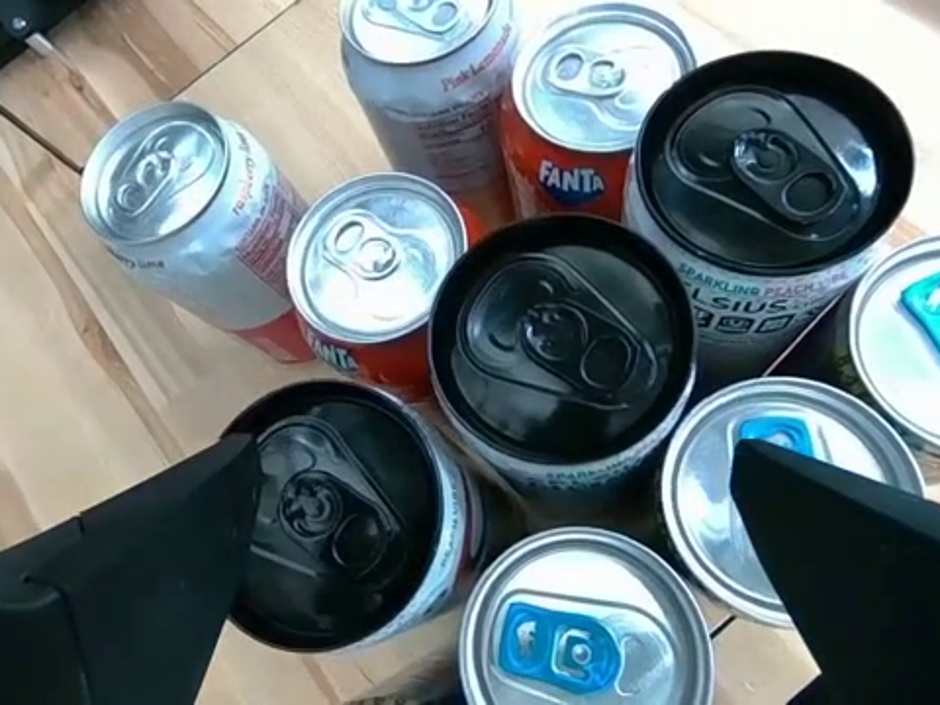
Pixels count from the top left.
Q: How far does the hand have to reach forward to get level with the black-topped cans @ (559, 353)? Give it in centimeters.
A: 2.7 cm
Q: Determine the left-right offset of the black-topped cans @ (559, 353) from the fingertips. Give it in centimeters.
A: right by 1.1 cm
